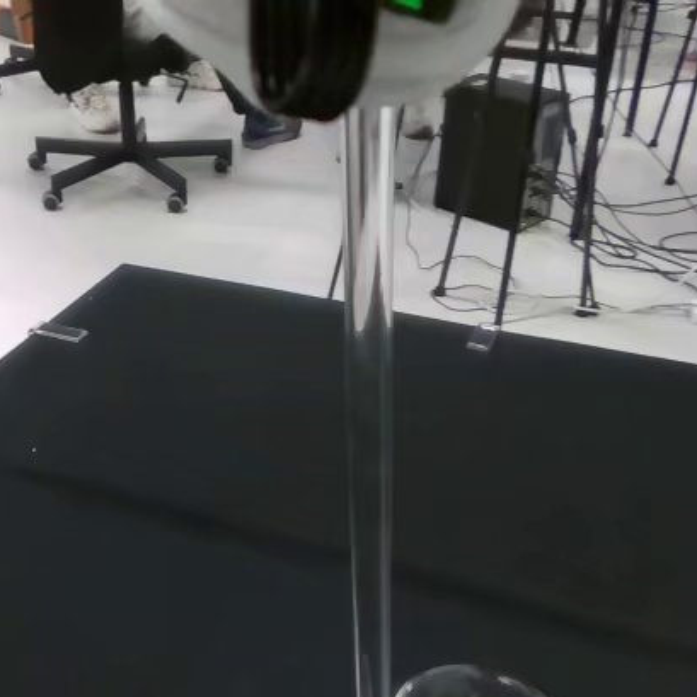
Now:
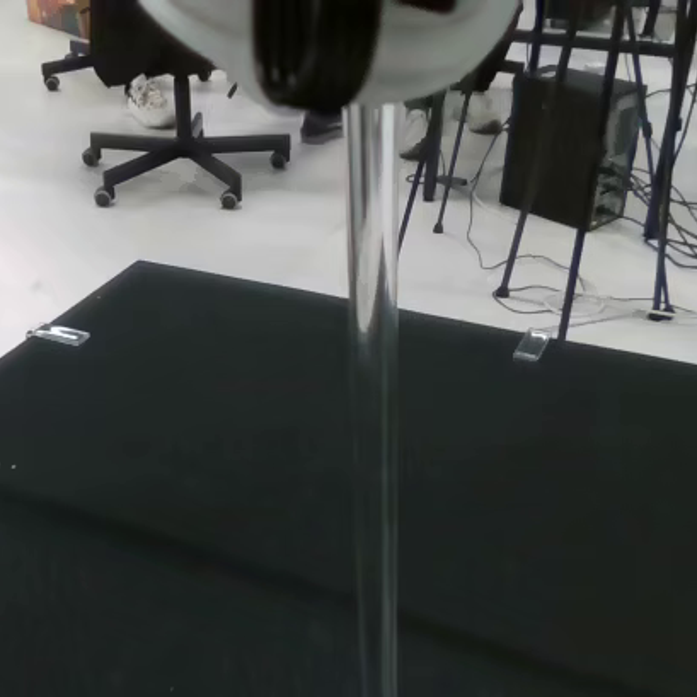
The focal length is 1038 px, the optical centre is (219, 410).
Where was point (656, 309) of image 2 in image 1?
[583, 305]
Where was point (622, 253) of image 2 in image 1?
[550, 252]
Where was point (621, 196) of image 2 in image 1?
[547, 199]
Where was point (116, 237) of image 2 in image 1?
[69, 240]
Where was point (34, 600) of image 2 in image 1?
[70, 562]
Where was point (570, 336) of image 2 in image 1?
[510, 330]
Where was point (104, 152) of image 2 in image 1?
[50, 156]
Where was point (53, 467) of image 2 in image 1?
[71, 450]
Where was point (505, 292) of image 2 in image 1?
[442, 291]
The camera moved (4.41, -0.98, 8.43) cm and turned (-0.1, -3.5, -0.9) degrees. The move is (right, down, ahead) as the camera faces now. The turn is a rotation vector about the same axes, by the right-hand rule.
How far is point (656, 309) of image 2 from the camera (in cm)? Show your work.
Match in image 1: (583, 305)
Lens distortion: small
With the camera's turn undone = (583, 305) rotated by (0.1, 3.5, 0.9) degrees = (658, 307)
Shift in x = 658 - 656 = 2 px, too small to triangulate
Depth ≈ 245.5 cm
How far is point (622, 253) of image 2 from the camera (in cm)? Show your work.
Match in image 1: (550, 252)
Lens distortion: small
With the camera's turn undone = (550, 252) rotated by (0.1, 3.5, 0.9) degrees = (624, 253)
Shift in x = 624 - 622 = 2 px, too small to triangulate
Depth ≈ 273.0 cm
